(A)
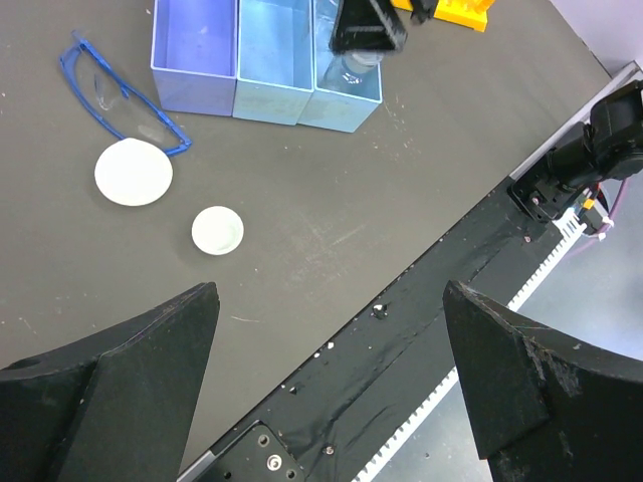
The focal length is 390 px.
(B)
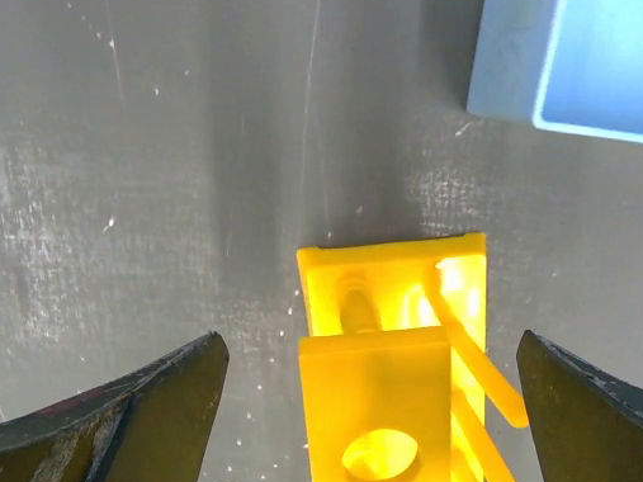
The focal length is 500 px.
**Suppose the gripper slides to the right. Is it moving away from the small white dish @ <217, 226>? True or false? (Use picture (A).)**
True.

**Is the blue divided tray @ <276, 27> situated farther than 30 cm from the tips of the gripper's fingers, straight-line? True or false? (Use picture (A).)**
True.

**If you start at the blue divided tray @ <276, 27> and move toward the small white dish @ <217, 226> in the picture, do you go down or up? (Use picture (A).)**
Down.

